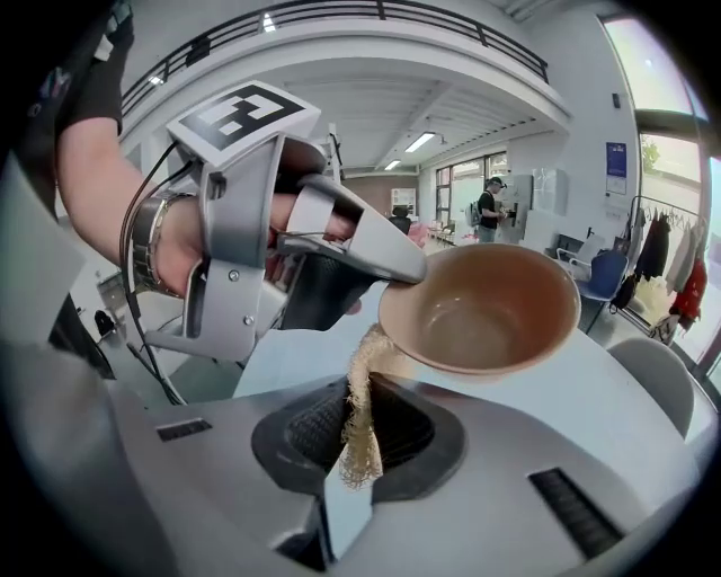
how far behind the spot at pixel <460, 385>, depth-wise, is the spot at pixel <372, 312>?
Roughly 8.4 inches farther from the camera.
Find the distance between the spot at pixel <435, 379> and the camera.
About 9.7 inches.
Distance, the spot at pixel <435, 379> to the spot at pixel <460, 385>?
They're about 1.7 inches apart.
